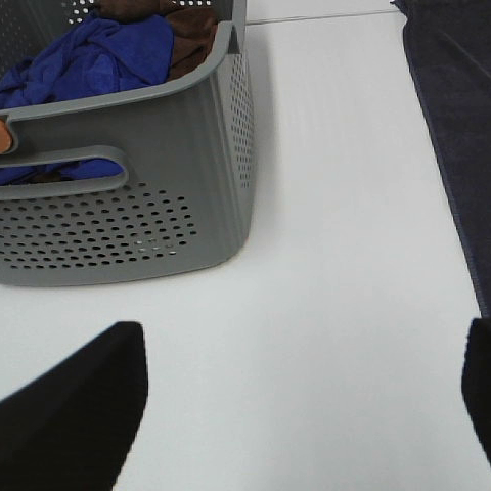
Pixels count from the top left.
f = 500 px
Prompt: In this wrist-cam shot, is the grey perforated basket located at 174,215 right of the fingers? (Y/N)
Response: N

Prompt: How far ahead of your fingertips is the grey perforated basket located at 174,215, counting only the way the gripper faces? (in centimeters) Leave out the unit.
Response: 24.8

